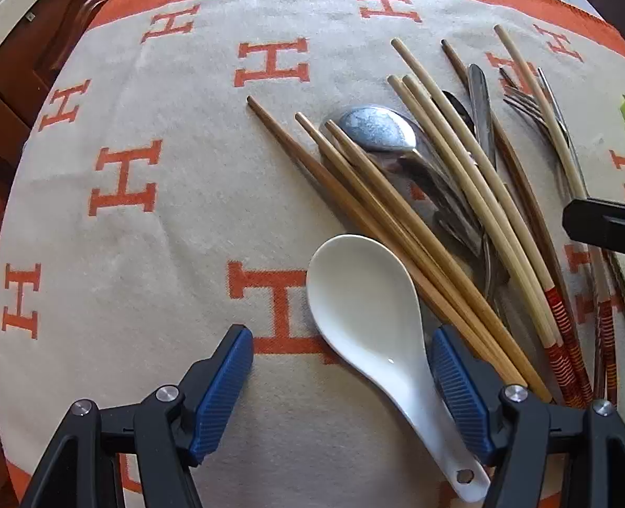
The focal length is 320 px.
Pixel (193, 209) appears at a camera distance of 149 millimetres.
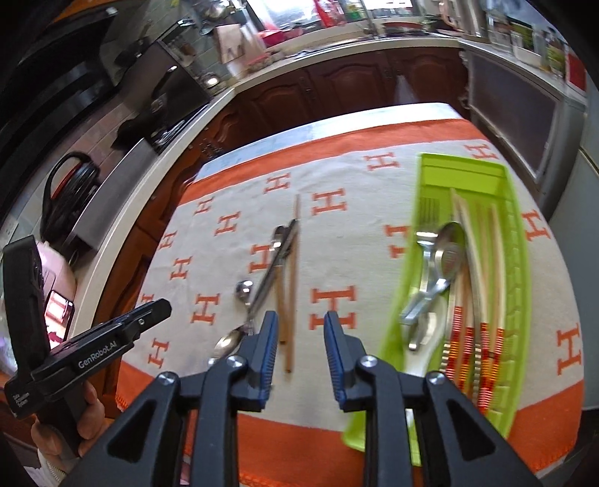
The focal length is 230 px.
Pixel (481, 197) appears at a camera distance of 211 millimetres.
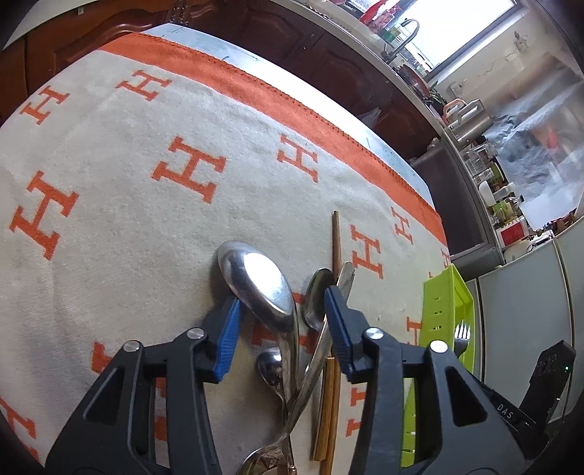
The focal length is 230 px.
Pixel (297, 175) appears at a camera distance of 200 millimetres.
